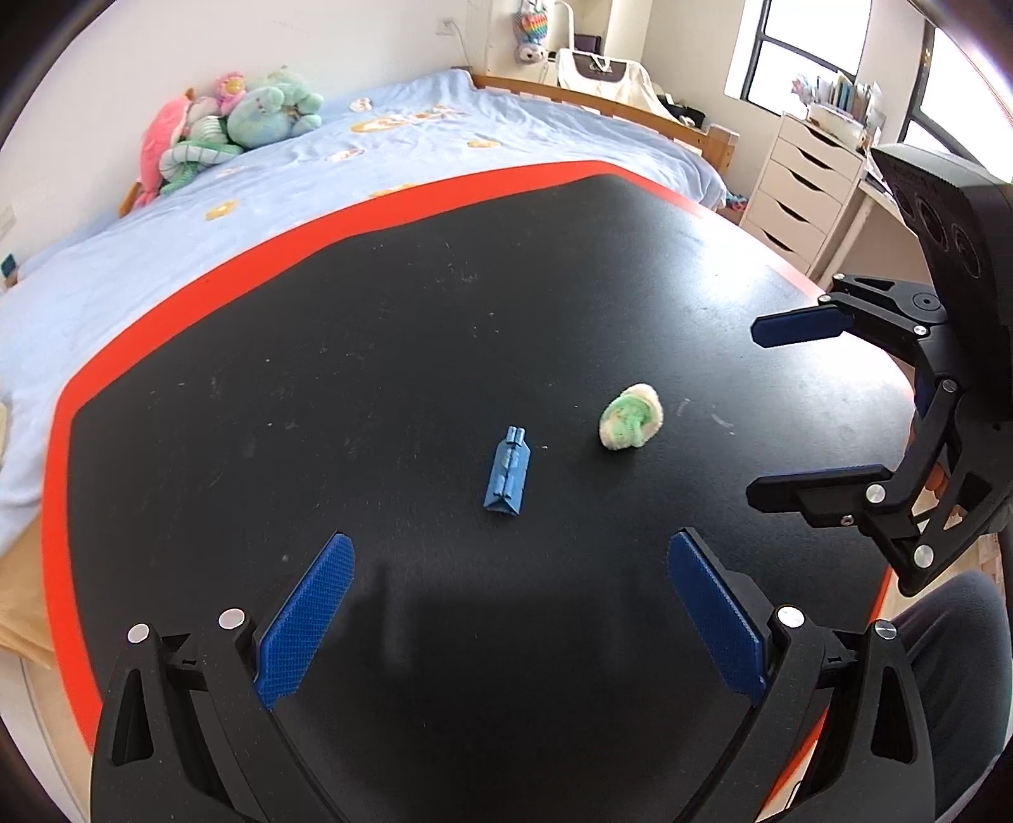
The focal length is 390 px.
Using a camera-centered coordinate system with x right, y up, z backward, where is the green-and-white crumpled wad, in millimeters?
55, 5, -176

